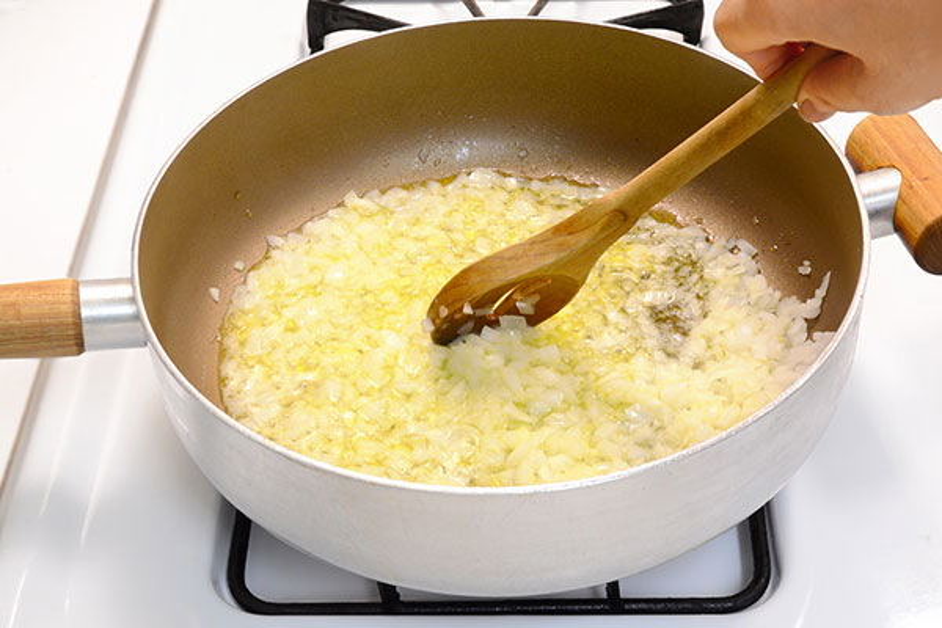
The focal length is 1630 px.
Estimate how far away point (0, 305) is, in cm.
58.4
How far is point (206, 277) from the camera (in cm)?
69.7
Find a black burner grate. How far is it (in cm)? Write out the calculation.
Pixel: (509, 605)
Edge pixels: (236, 595), (768, 586)
Size in the image = √((768 − 236)² + (595 − 586)²) = 532 px
Actual size ≈ 18.7 cm
Distance = focal length × actual size / size in the image = 1630 × 18.7 / 532 = 57.3 cm
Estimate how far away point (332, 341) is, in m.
0.670
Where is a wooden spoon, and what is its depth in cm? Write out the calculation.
Pixel: (602, 222)
Edge pixels: (432, 338), (834, 52)
Size in the image = √((834 − 432)² + (338 − 52)²) = 493 px
Actual size ≈ 18.9 cm
Distance = focal length × actual size / size in the image = 1630 × 18.9 / 493 = 62.5 cm
